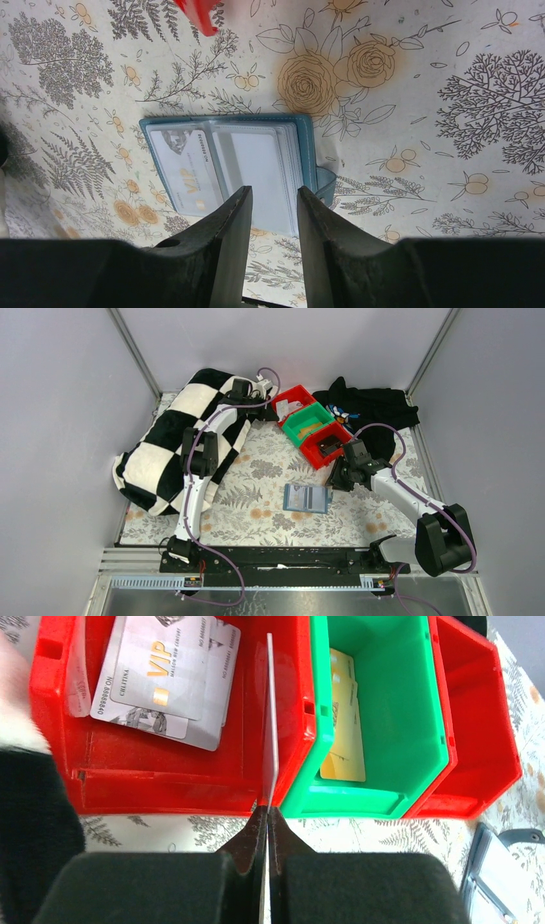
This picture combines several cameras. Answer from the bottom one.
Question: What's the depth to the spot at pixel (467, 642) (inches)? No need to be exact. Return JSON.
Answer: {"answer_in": 11}

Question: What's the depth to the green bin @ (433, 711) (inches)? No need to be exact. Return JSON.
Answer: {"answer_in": 8}

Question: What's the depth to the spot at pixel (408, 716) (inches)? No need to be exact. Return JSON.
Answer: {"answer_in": 9}

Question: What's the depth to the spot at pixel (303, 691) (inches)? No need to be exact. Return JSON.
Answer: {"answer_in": 6}

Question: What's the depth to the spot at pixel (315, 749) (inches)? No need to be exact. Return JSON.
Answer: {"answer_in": 6}

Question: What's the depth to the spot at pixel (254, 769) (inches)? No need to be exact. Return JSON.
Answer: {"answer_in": 8}

